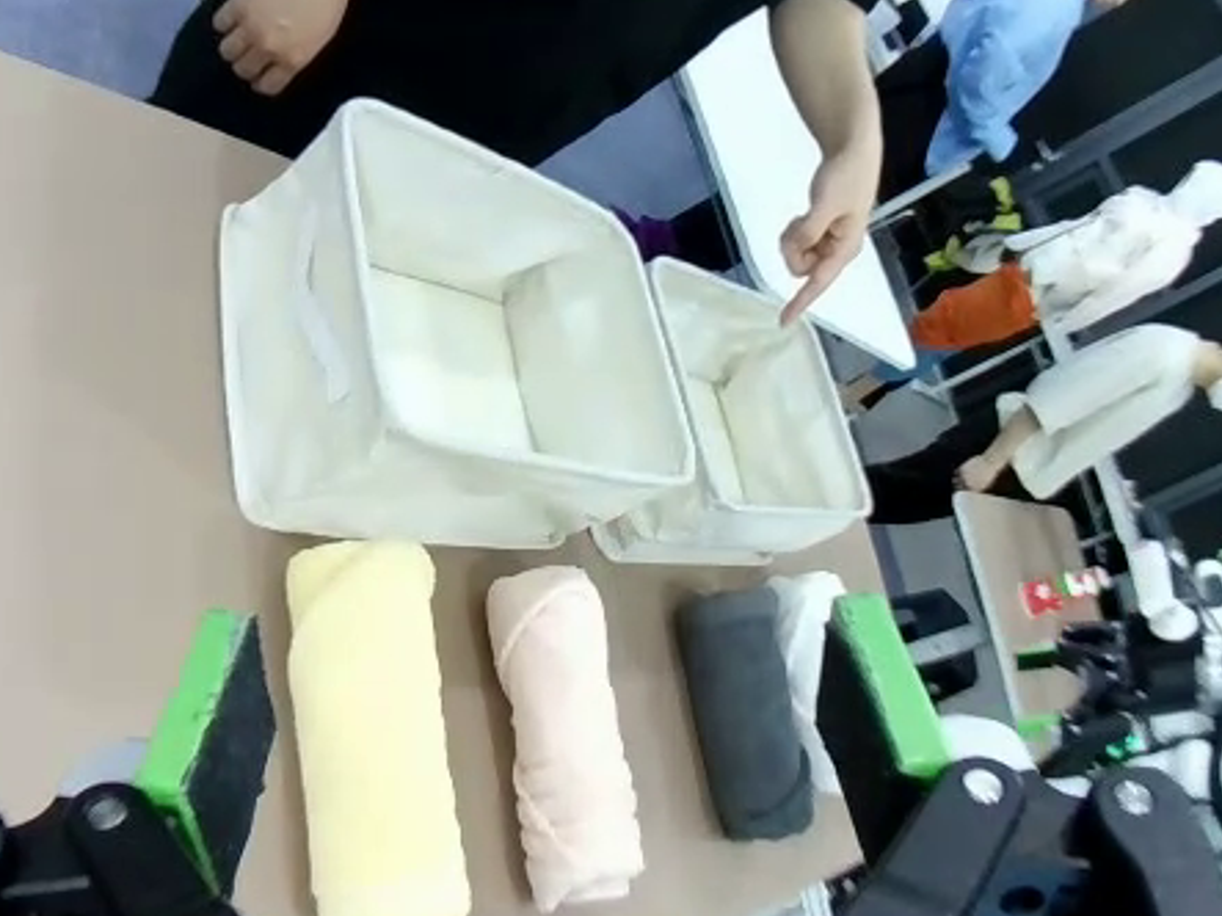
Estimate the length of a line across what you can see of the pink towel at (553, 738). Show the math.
Physical size ≈ 6.3 cm
Edges: (518, 744), (619, 729)
Size in the image = √((619 − 518)² + (744 − 729)²) = 102 px
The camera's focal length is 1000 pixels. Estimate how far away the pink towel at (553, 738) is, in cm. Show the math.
Distance = focal length × physical size ÷ size in the image = 1000 × 6.3 ÷ 102 = 61.8 cm
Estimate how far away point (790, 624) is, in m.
0.902
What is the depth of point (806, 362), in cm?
96.6
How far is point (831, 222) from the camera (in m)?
0.826
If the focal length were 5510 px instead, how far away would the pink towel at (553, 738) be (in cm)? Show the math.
Distance = focal length × physical size ÷ size in the image = 5510 × 6.3 ÷ 102 = 340.3 cm
